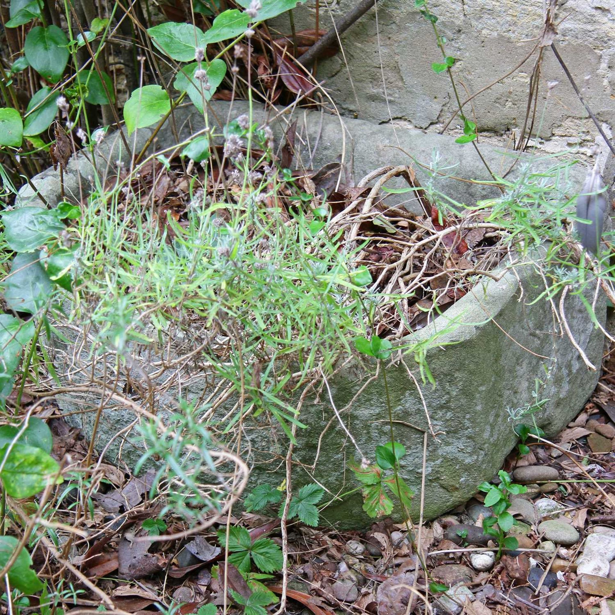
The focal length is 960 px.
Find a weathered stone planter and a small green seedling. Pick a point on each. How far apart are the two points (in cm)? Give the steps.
Weathered stone planter: at (455, 406), depth ≈ 97.7 cm
Small green seedling: at (500, 510), depth ≈ 98.3 cm
Offset across the image ≈ 11.7 cm
Depth offset = 98.3 - 97.7 = 0.6 cm
Total distance = sqrt(offset across the image^2 + depth offset^2) = sqrt(11.7^2 + 0.6^2) = 11.7 cm
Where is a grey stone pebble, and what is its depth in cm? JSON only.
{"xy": [534, 474], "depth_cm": 107.9}
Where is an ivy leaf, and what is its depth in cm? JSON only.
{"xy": [177, 40], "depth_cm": 100.9}
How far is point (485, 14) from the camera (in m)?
1.218
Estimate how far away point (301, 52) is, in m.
1.318
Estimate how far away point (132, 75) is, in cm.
138.8
